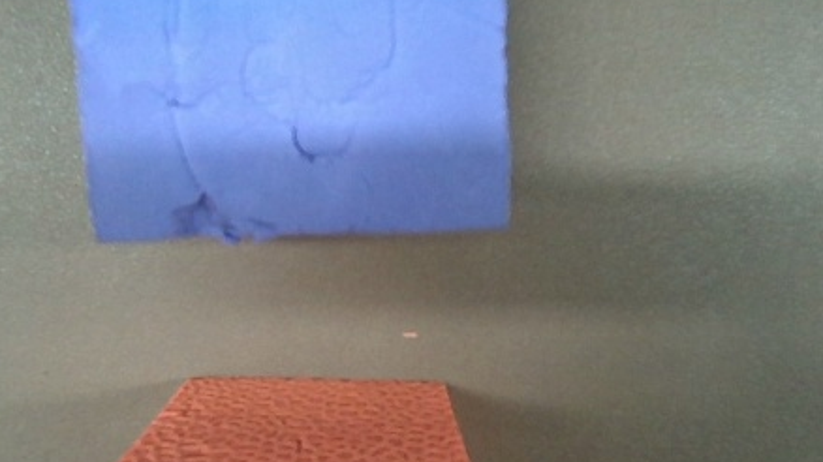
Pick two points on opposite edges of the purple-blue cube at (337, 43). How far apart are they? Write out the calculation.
Physical size ≈ 5.9 cm
Edges: (77, 50), (505, 39)
Size in pixels = sqrt((505 - 77)^2 + (50 - 39)^2) = 428 px
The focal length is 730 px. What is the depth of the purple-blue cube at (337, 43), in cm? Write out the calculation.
Depth = focal length * physical size / size in pixels = 730 * 5.9 / 428 = 10.1 cm
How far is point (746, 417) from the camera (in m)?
0.169
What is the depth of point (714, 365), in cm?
16.7
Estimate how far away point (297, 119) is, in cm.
10.3
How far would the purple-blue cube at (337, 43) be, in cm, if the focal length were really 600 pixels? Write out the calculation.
Depth = focal length * physical size / size in pixels = 600 * 5.9 / 428 = 8.3 cm
